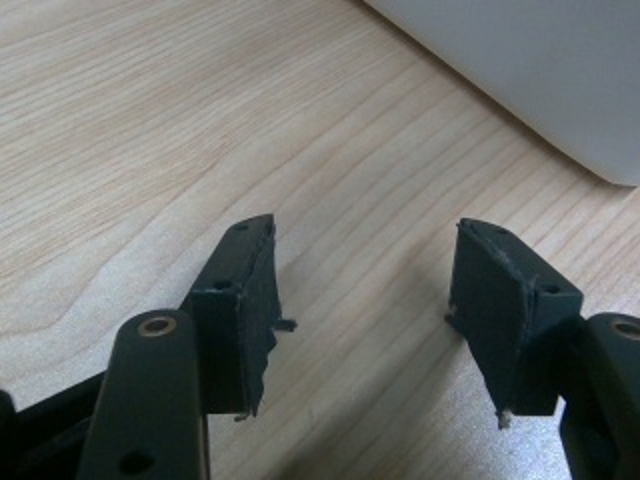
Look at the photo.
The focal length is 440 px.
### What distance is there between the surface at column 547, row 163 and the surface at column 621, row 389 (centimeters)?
8.8cm

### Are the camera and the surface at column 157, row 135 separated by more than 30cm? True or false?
false

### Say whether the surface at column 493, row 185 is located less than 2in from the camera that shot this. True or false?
false

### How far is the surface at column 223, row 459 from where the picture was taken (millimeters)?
93mm

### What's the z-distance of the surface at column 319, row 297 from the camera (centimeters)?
10.9cm

